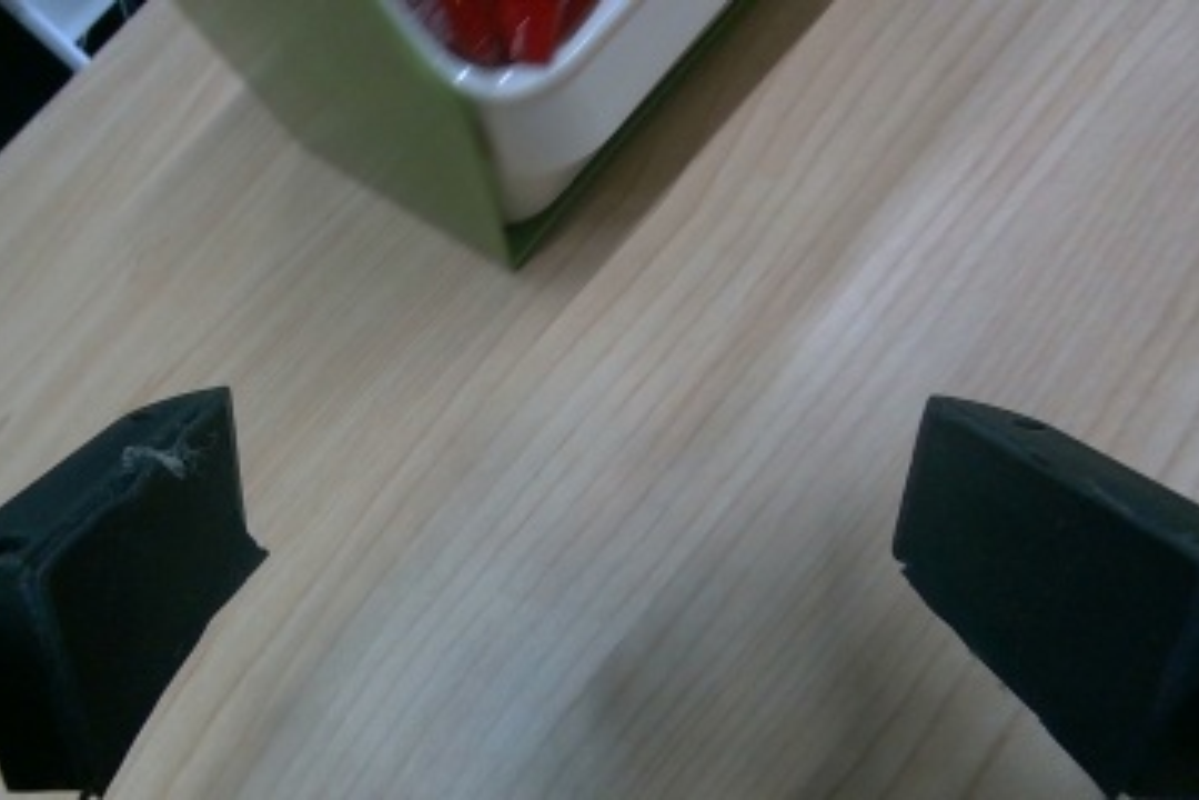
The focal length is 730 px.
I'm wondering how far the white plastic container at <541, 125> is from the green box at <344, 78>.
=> Approx. 4.9 cm
